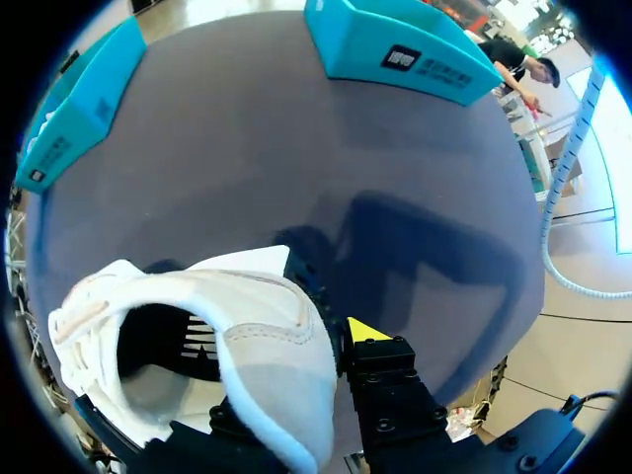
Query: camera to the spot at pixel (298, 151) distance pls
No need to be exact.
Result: The camera is separated from the spot at pixel (298, 151) by 24 cm.
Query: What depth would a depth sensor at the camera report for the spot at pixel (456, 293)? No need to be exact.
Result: The depth of the spot at pixel (456, 293) is 29 cm.
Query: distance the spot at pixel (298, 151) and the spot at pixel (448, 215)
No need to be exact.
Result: A string stretched from the spot at pixel (298, 151) to the spot at pixel (448, 215) would measure 24 cm.
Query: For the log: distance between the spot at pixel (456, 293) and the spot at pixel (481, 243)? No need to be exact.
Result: The distance of the spot at pixel (456, 293) from the spot at pixel (481, 243) is about 11 cm.
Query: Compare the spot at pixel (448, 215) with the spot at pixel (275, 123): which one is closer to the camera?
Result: Measured from the camera, the closer of the spot at pixel (448, 215) and the spot at pixel (275, 123) is the spot at pixel (275, 123).
